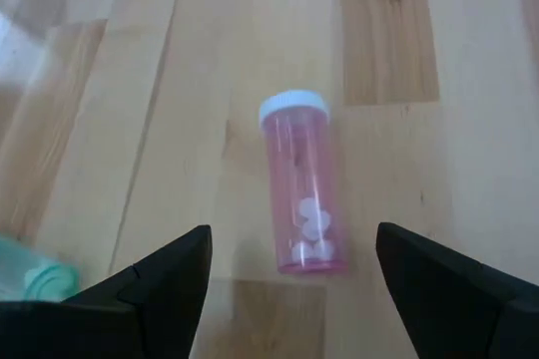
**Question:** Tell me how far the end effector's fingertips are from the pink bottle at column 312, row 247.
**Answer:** roughly 13 millimetres

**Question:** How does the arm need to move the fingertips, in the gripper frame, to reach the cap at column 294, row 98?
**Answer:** I'd say 2 millimetres to the right, 43 millimetres up and 32 millimetres forward.

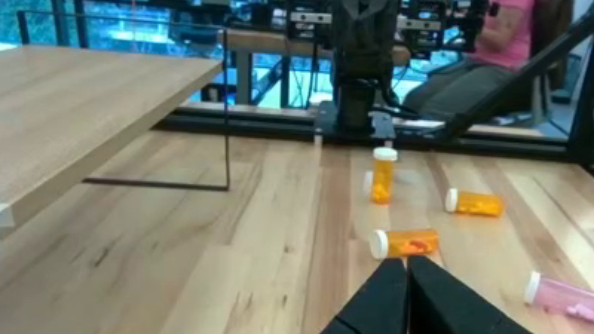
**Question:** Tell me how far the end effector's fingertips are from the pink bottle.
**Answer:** roughly 336 millimetres

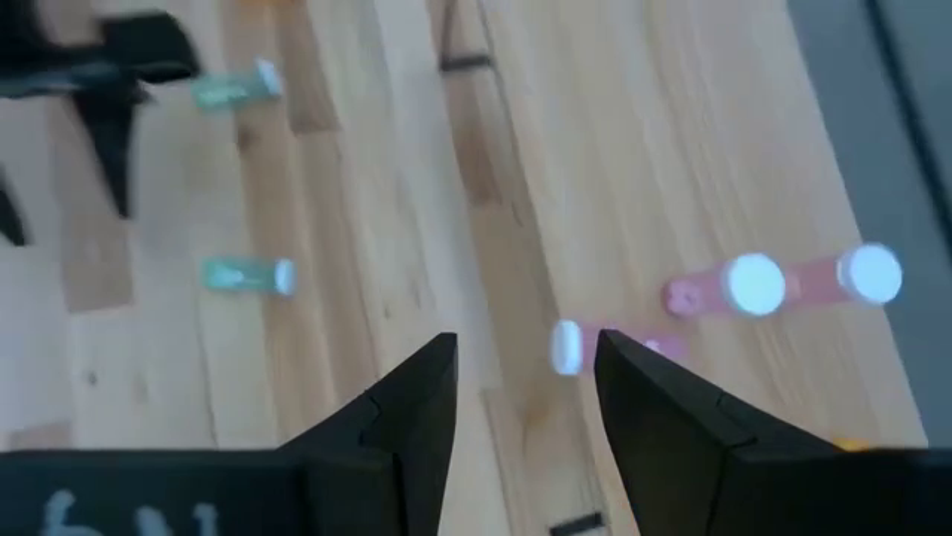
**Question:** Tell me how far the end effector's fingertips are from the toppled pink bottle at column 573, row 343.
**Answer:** roughly 137 millimetres

